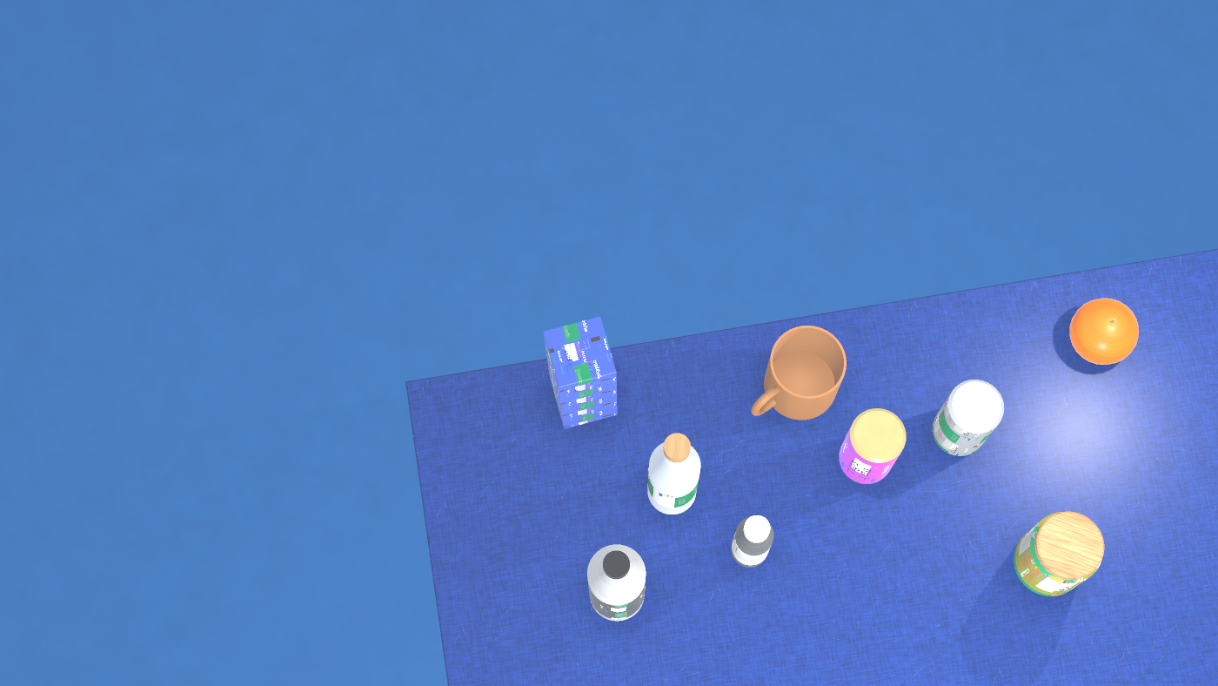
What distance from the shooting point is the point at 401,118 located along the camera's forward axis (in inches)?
131.44

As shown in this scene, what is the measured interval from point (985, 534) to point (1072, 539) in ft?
0.472

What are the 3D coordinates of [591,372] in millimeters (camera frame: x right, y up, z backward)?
(-20, -33, -2047)

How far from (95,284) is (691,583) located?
60.89 inches

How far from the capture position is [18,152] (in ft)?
10.908

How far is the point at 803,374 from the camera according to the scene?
224.0 cm

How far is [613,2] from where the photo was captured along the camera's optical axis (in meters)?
3.406

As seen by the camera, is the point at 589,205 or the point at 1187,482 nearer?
the point at 1187,482

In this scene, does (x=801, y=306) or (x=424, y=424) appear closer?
(x=424, y=424)

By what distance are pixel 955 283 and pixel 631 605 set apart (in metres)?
1.377

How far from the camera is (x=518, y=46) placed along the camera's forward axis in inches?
133.08

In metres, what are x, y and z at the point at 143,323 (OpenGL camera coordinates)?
(-0.839, 0.035, -3.225)

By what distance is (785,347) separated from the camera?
221.5 centimetres

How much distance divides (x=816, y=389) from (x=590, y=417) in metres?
0.286

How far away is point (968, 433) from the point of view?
82.92 inches

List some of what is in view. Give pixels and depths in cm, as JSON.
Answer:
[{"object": "bottle", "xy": [616, 581], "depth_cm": 199.1}]

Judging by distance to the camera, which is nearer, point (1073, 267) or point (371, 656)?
point (371, 656)

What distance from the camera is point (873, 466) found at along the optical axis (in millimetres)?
2107
